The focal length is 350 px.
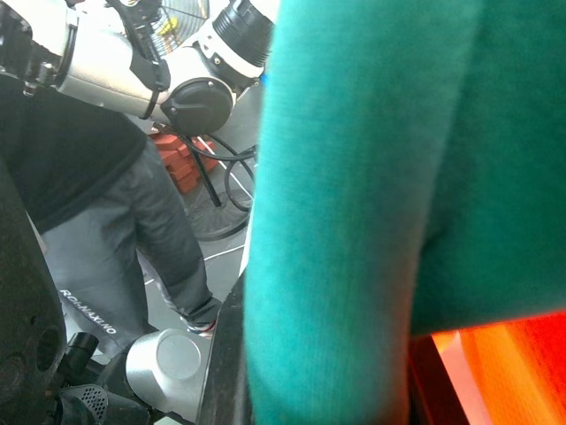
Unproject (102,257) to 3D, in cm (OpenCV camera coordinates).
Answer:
(-34.7, 8.8, 68.3)

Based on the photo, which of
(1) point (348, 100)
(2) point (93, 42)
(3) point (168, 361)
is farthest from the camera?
(3) point (168, 361)

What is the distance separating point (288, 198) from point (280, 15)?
3.2 cm

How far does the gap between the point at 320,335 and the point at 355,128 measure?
0.039 metres

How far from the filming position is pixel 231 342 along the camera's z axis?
0.073m

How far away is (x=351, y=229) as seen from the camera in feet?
0.214

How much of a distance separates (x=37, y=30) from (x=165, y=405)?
1.203 ft

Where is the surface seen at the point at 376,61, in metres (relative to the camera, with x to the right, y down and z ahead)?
(0.018, -0.027, 0.063)

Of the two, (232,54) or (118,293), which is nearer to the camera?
(232,54)

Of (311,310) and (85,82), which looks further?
(85,82)

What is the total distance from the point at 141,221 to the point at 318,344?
0.751 metres

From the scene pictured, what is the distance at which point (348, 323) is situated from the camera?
6.5cm

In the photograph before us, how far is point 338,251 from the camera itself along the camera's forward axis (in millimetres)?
65

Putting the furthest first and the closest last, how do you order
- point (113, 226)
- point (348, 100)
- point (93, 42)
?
point (113, 226) > point (93, 42) > point (348, 100)

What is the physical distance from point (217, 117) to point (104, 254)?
475 millimetres

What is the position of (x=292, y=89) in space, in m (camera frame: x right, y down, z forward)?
(0.003, -0.022, 0.063)

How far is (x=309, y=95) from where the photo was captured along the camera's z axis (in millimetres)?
64

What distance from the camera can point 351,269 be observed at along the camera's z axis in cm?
6.5

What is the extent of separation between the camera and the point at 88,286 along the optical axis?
69.9cm

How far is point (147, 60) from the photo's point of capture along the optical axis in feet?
1.013

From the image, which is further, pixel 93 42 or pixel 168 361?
pixel 168 361

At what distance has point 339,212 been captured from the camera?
66 millimetres

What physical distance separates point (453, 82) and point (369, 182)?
25 millimetres
